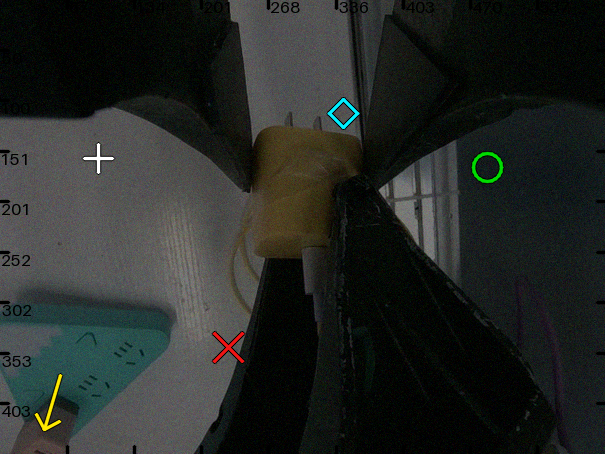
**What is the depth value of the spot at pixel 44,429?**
Looks like 280 mm.

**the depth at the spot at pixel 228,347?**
370 mm or so.

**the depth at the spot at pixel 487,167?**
Close to 383 mm.

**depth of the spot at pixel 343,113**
I'd say 351 mm.

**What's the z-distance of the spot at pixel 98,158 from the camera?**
Close to 319 mm.

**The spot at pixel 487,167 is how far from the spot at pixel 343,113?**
Approximately 163 mm.

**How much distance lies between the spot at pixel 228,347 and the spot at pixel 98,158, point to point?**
It comes to 213 mm.

